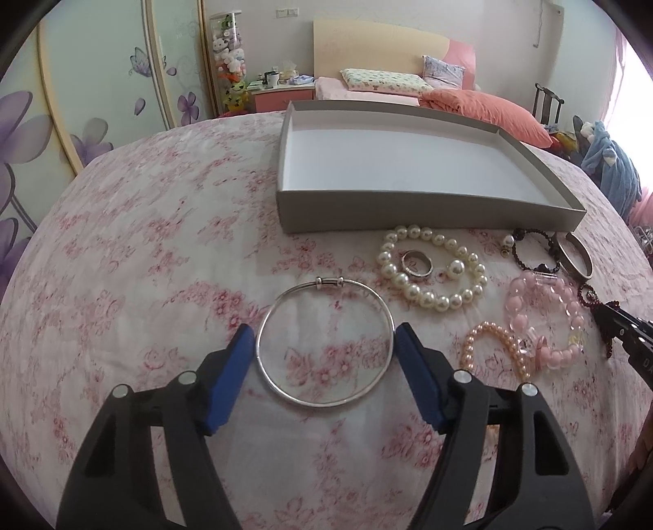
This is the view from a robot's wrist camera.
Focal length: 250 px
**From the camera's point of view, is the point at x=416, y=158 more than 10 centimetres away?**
Yes

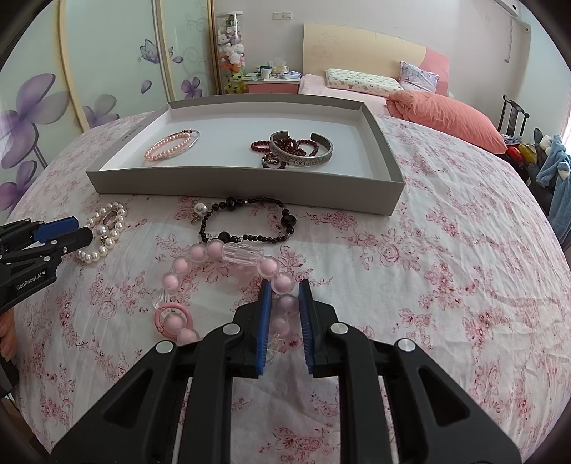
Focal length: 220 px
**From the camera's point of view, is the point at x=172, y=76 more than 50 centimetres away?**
Yes

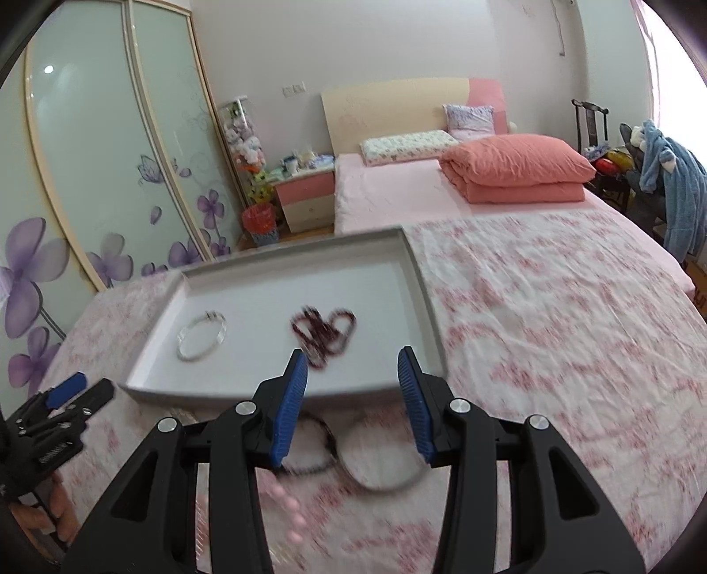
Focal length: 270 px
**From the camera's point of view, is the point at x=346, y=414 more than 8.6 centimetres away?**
Yes

